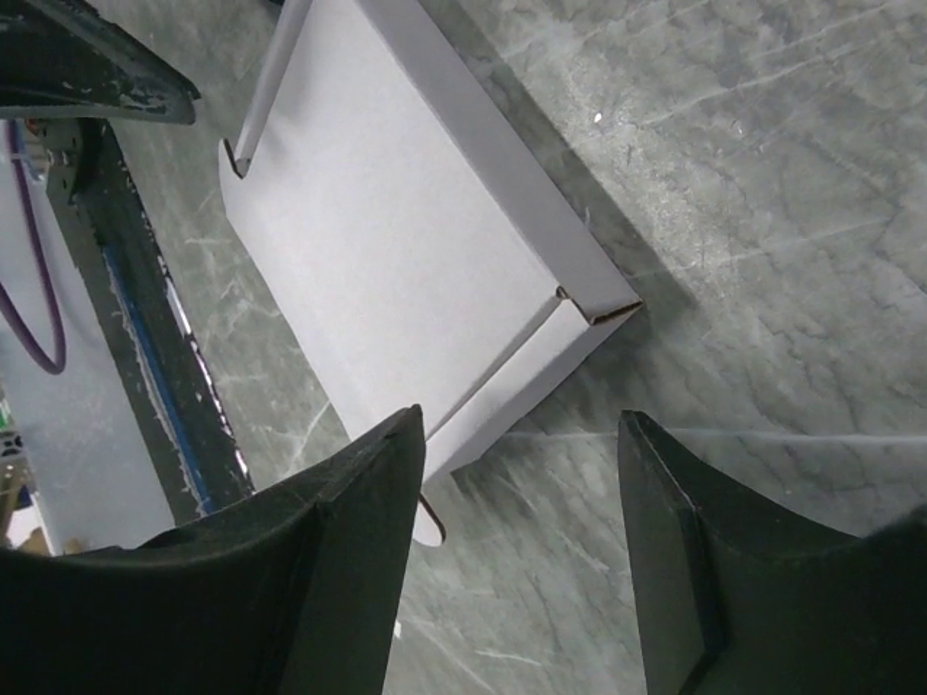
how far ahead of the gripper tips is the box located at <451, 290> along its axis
about 3.0 centimetres
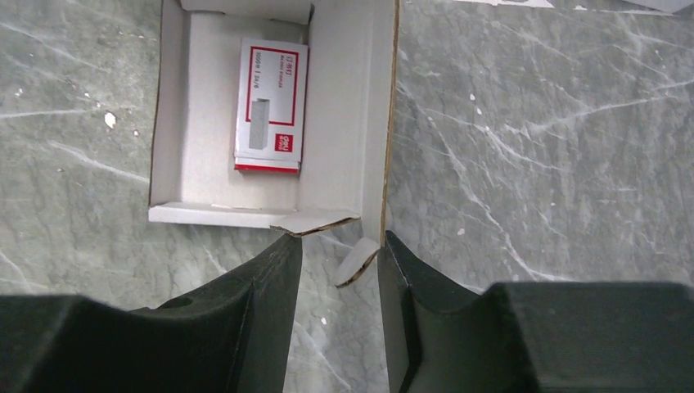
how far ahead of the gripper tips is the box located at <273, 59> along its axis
about 11.0 centimetres
